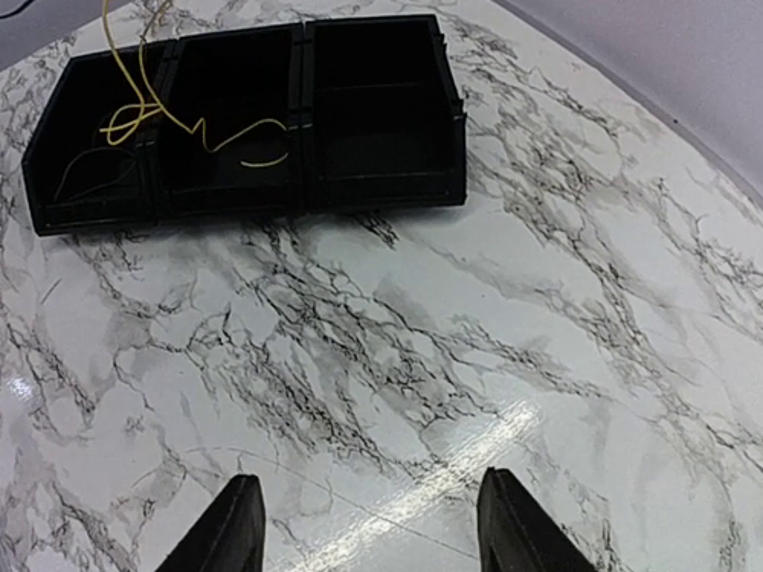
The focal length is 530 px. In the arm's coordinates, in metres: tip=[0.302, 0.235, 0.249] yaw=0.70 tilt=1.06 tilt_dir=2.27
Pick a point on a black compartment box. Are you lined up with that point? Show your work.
Black compartment box: pixel (385, 141)
Going straight down, the gripper lands at: (375, 536)
Error right in the picture ~ 0.016 m
Error up in the picture ~ 0.324 m
Picture right, in the arm's axes = (cos(yaw), sin(yaw)) = (cos(0.70), sin(0.70)) = (0.765, 0.644)
Picture up, in the arm's axes = (-sin(yaw), cos(yaw)) = (-0.644, 0.765)
Move = error right * picture right + error up * picture up = 0.016 * (0.765, 0.644) + 0.324 * (-0.644, 0.765) = (-0.196, 0.258) m
New position = tip + move = (0.302, 0.235) + (-0.196, 0.258) = (0.106, 0.493) m
Length of the move = sqrt((-0.196)**2 + 0.258**2) = 0.324 m
Lined up (within 0.02 m)? 0.324 >= 0.02, so no
